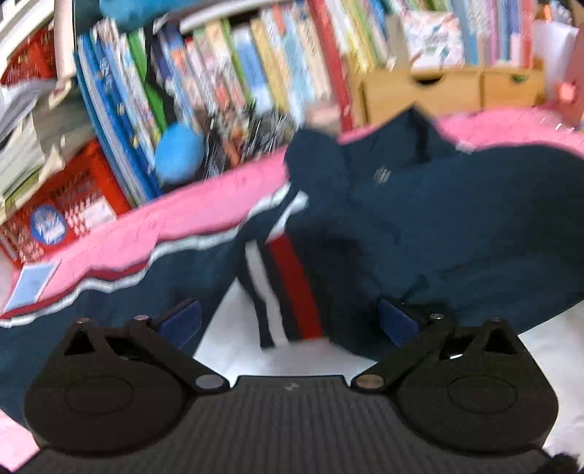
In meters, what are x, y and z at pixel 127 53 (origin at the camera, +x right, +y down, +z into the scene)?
(-0.216, -0.241, 0.250)

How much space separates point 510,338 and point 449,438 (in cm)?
4.8

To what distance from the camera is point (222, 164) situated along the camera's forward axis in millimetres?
373

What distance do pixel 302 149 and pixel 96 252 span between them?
310 mm

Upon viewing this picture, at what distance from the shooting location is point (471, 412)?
38mm

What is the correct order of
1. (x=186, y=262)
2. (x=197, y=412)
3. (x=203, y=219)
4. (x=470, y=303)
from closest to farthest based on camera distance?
(x=197, y=412), (x=470, y=303), (x=186, y=262), (x=203, y=219)

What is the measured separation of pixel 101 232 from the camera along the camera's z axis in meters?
0.34

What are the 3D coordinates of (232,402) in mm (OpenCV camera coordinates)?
(-13, 36, 50)

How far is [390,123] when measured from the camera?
0.960 ft

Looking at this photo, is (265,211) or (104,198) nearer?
(265,211)

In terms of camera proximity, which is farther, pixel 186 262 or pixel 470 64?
pixel 470 64

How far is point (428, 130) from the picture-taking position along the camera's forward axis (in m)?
0.25

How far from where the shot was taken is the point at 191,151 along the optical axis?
0.32m

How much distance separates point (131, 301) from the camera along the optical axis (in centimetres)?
21.3

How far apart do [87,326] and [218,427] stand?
0.214ft

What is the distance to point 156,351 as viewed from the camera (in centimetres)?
6.9

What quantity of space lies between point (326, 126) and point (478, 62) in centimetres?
33.3

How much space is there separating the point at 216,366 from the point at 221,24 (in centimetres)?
39.3

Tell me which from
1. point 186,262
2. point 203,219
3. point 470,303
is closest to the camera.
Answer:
point 470,303

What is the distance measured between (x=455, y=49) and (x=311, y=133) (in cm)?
32.1

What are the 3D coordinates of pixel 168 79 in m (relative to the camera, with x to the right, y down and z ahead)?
(-0.167, -0.213, 0.300)

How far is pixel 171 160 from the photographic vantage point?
31.4 centimetres

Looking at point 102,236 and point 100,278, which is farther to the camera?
point 102,236
